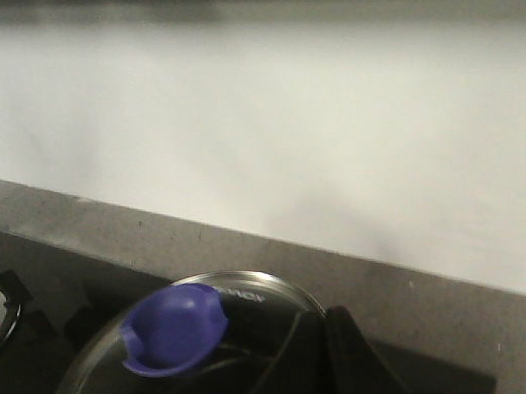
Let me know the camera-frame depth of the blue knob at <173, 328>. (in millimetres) Roughly 282 millimetres from the viewpoint.
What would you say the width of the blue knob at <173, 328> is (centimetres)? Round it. Looks like 6 centimetres.
